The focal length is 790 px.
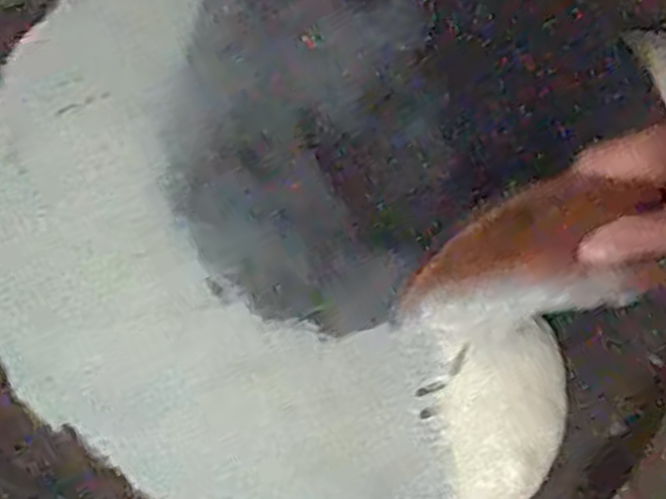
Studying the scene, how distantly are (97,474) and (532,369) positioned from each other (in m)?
0.273

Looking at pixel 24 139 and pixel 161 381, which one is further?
pixel 24 139

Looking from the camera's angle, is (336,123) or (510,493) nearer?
(510,493)

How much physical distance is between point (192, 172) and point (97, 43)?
124 millimetres

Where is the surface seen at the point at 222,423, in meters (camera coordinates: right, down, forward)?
(-0.068, 0.109, 0.491)

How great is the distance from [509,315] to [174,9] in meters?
0.331

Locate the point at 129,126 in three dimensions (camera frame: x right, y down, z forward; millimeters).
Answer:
(-140, -85, 557)

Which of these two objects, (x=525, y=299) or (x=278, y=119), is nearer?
(x=525, y=299)

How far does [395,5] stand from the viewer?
1.827 ft

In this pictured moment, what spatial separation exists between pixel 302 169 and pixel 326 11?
0.119 metres

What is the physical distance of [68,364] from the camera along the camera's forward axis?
49.8cm

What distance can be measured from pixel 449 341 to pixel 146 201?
22.2cm

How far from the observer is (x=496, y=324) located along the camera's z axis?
1.572ft

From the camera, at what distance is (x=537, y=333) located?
0.483 metres

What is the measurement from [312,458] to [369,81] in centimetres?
25.6

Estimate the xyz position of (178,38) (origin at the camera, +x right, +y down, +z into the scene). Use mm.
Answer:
(-111, -152, 583)

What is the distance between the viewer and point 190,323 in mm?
506

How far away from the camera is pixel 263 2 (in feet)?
1.915

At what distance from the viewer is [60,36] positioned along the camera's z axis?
0.581 metres

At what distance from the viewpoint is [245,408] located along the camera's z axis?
1.626 ft

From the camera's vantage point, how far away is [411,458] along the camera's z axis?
47.8cm
